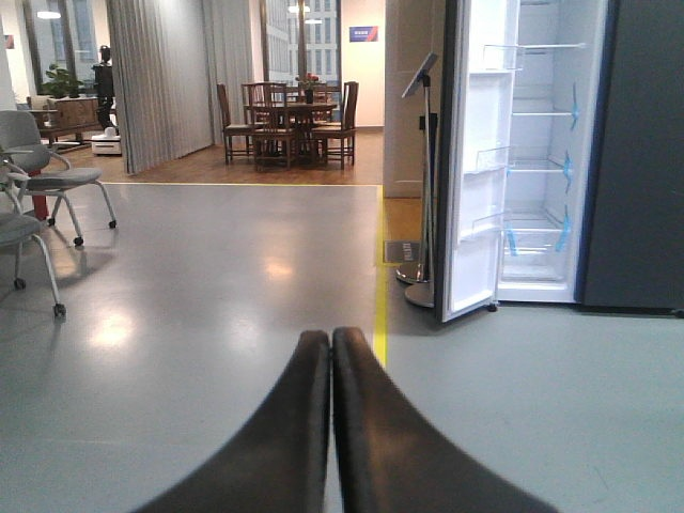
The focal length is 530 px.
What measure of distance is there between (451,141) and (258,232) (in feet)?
6.677

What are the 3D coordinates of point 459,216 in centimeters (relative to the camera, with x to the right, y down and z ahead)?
(49.6, -6.3, 202.8)

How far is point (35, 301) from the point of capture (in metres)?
2.577

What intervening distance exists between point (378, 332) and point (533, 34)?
1604 millimetres

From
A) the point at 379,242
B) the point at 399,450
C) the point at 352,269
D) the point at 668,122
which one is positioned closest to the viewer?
the point at 399,450

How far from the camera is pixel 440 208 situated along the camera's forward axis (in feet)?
6.763

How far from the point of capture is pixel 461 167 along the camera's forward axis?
1974 mm

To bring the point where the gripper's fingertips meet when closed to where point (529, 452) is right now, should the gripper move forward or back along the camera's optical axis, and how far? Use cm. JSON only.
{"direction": "forward", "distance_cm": 134.9}

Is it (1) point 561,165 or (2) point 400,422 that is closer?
(2) point 400,422

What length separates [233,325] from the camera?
7.479ft

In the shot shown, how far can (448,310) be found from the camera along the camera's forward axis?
84.58 inches

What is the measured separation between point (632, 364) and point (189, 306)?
1838mm

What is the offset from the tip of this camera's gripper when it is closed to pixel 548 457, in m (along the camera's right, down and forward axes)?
(0.595, 0.582, 1.328)

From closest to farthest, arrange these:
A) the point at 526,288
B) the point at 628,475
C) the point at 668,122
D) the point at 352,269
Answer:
the point at 628,475 → the point at 668,122 → the point at 526,288 → the point at 352,269

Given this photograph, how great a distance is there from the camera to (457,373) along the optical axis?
186.8cm

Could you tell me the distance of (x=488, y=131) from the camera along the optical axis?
2.082 m

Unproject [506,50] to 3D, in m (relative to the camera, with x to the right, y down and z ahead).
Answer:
(0.665, -0.688, 2.006)

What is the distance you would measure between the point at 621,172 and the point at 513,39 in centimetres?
70.8

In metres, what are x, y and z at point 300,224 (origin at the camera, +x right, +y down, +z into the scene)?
(-0.214, -0.059, 3.894)

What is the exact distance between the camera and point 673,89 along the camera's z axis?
2059mm

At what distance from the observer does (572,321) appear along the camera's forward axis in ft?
7.396

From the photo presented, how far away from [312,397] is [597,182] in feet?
7.841

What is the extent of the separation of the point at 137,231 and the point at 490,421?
115.62 inches

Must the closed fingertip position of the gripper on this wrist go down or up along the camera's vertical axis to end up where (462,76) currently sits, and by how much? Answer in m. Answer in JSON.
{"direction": "up", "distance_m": 0.587}

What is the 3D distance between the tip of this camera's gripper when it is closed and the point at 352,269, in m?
2.813

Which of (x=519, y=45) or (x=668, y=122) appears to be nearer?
(x=668, y=122)
